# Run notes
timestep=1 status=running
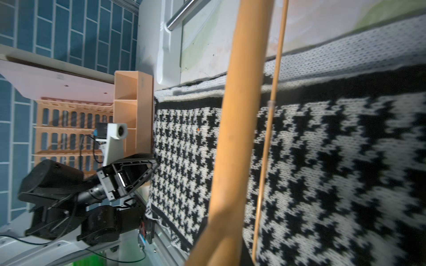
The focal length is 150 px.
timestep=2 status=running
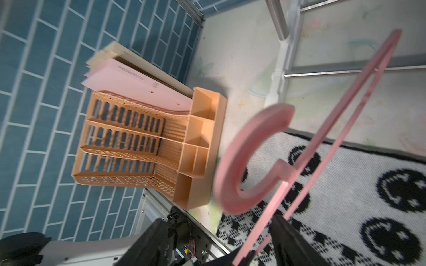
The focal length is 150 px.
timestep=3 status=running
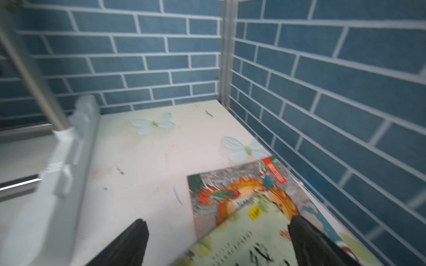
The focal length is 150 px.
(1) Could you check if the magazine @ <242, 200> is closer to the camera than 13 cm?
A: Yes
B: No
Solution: B: No
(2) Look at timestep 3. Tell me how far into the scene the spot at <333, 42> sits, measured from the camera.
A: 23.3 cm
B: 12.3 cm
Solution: A: 23.3 cm
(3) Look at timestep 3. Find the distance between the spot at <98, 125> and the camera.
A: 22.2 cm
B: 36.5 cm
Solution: B: 36.5 cm
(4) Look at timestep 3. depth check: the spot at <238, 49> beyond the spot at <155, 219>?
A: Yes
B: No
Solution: A: Yes
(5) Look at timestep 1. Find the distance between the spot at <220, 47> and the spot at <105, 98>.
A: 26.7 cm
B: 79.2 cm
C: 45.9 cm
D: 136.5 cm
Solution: C: 45.9 cm
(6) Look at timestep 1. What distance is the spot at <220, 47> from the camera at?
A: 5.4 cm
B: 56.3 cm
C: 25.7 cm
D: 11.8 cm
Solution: C: 25.7 cm
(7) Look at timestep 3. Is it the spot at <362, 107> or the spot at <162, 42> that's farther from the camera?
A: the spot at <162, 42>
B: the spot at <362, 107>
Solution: A: the spot at <162, 42>
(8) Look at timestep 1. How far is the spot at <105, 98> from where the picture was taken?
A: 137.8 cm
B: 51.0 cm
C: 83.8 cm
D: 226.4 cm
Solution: B: 51.0 cm
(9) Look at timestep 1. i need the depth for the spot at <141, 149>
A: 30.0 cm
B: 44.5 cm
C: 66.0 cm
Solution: B: 44.5 cm
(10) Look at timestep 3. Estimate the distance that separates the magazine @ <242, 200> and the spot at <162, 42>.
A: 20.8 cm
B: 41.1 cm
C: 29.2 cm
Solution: B: 41.1 cm
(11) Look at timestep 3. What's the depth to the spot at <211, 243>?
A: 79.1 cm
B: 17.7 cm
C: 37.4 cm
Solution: B: 17.7 cm
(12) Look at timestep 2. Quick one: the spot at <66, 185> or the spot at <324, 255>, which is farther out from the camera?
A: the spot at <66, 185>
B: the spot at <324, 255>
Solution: A: the spot at <66, 185>
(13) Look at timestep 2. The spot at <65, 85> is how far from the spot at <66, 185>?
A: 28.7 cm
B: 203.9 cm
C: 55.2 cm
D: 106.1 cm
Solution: A: 28.7 cm
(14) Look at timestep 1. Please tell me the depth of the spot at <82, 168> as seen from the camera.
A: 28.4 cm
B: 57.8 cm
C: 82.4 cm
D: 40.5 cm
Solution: B: 57.8 cm
